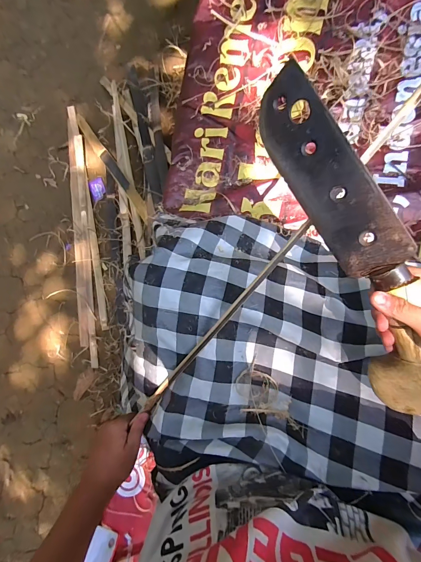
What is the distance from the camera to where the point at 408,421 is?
34.6cm

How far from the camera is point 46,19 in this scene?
3.809 ft

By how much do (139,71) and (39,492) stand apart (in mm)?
1640

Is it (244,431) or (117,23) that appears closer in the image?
(244,431)

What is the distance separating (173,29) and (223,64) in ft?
2.283

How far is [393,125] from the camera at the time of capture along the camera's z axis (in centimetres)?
29.5

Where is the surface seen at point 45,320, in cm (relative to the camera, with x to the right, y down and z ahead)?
(-65.5, 15.7, 112.8)

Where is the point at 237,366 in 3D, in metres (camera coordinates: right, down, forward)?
(0.038, 0.122, 0.408)

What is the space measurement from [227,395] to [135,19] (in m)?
1.404

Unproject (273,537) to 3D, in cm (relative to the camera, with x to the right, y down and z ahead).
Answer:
(5.8, 23.7, 26.3)

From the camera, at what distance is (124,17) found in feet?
3.629

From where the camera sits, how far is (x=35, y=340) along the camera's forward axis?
114.5 centimetres

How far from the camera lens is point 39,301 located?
113.6cm

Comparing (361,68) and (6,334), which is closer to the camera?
(361,68)

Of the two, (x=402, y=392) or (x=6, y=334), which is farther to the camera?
(x=6, y=334)

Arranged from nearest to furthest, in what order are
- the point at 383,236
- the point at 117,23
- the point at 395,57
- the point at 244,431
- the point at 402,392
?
the point at 383,236, the point at 402,392, the point at 244,431, the point at 395,57, the point at 117,23

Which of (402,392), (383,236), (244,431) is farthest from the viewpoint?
(244,431)

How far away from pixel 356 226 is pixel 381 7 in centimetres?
57.1

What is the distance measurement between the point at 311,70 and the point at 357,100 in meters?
0.112

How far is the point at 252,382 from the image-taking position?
0.409 meters

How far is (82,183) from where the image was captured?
110.6 centimetres

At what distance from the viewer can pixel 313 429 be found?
388 mm

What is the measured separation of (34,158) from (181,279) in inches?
43.82
